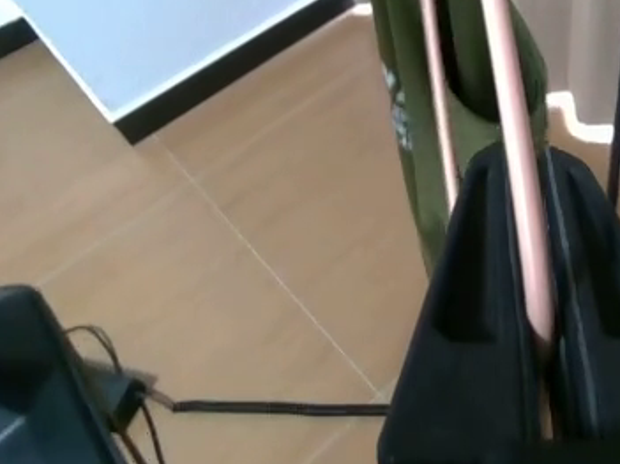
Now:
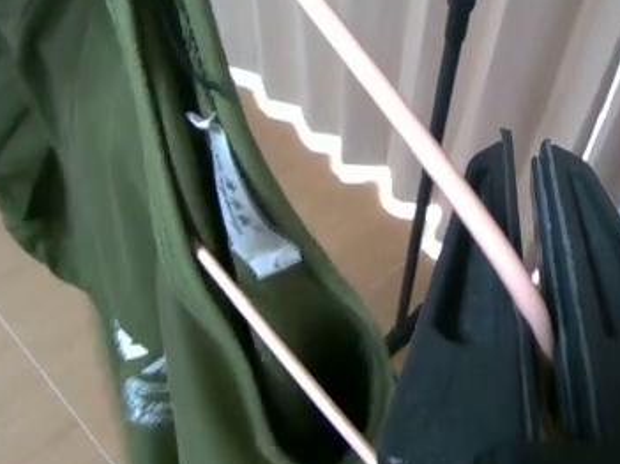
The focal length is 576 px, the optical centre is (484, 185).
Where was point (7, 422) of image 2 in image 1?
[282, 347]
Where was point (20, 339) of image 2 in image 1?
[278, 280]
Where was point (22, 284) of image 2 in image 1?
[271, 234]
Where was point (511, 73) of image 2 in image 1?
out of view
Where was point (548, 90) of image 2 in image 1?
out of view
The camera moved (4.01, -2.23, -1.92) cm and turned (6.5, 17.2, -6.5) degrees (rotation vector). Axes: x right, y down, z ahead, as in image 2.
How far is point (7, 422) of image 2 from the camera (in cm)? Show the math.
Same point in image 1: (282, 347)
Lens distortion: too large to triangulate
Depth ≈ 95.0 cm
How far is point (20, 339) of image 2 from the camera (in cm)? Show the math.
Same point in image 1: (278, 280)
Lens distortion: too large to triangulate
Depth ≈ 104.3 cm
